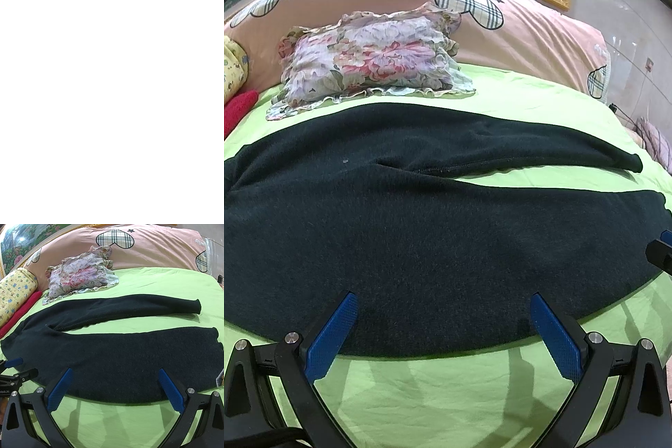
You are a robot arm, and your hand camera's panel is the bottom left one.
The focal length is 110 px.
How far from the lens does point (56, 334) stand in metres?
0.25

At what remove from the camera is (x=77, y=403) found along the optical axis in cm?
12.4

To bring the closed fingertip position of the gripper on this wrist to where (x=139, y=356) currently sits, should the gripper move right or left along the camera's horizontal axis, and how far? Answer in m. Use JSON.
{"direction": "right", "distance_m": 0.034}

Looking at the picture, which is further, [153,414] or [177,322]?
[177,322]

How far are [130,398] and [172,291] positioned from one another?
1.188ft

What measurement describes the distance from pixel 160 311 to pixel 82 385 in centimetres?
21.3

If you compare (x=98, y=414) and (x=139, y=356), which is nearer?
(x=98, y=414)

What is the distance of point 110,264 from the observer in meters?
0.47

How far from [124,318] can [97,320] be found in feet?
0.22

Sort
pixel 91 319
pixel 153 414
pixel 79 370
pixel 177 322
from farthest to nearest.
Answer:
1. pixel 91 319
2. pixel 177 322
3. pixel 79 370
4. pixel 153 414

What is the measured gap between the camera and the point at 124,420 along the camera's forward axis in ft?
0.31

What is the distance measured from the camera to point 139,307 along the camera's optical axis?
23.2cm

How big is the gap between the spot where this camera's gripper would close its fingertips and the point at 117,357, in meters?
0.03

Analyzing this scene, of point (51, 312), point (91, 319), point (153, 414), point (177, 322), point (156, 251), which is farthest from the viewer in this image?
point (156, 251)

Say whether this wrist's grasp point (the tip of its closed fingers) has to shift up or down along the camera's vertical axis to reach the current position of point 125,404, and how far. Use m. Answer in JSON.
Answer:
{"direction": "down", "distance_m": 0.046}

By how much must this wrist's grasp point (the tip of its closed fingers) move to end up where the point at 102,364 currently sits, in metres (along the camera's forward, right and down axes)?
(0.028, -0.021, 0.005)

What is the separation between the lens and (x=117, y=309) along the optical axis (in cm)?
24.7

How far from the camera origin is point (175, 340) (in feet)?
0.47

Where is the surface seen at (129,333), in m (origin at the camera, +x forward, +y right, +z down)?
(0.203, 0.034, -0.005)

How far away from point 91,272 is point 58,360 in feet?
1.46

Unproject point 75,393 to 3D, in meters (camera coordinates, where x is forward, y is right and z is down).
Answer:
(0.132, -0.053, 0.083)

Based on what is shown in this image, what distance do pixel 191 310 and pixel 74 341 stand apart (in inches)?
10.44

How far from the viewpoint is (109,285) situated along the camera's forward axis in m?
0.46

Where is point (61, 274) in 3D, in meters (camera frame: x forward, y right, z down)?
(0.484, -0.297, -0.358)

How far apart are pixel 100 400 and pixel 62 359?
0.11 meters

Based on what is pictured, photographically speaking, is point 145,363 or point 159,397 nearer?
point 159,397

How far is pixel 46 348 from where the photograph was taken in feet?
0.73
